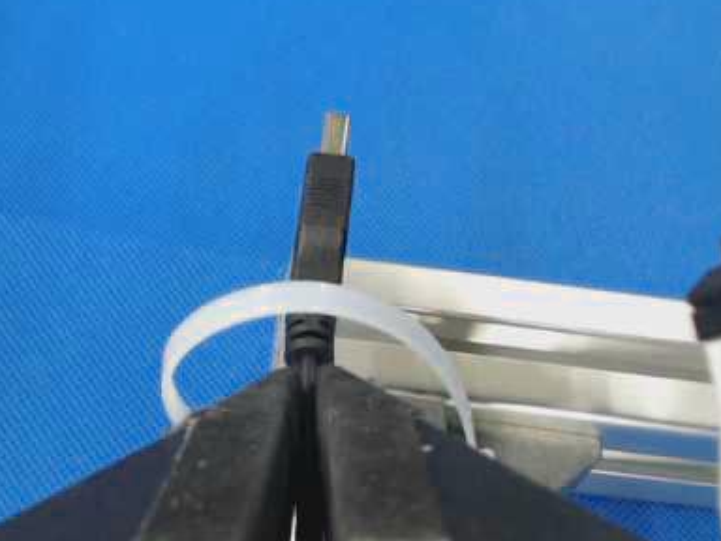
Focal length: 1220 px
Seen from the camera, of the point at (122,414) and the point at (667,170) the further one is the point at (667,170).
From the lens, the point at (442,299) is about 9 in away.
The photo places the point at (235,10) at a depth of 12 in.
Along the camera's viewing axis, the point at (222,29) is 12 in out.
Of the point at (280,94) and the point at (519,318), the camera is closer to the point at (519,318).
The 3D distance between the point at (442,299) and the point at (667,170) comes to 4 in.
